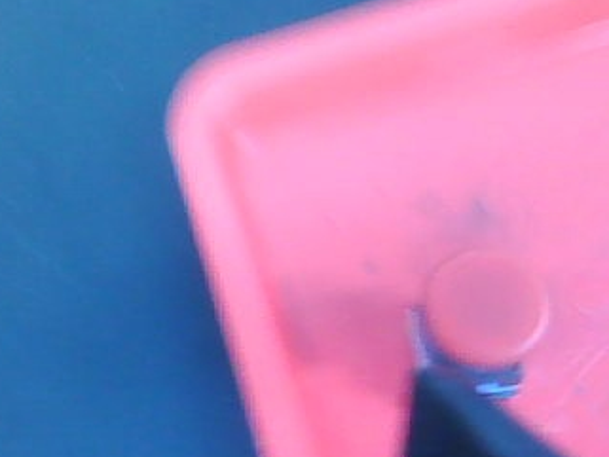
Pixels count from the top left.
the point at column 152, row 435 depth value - 379 millimeters
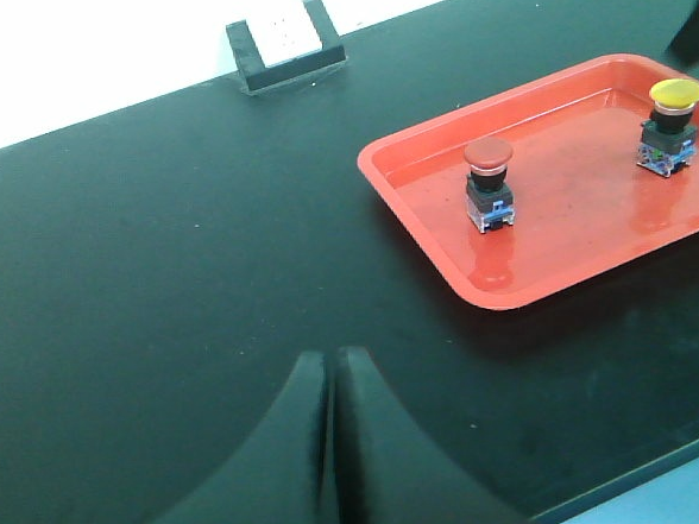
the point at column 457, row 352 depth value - 431 millimeters
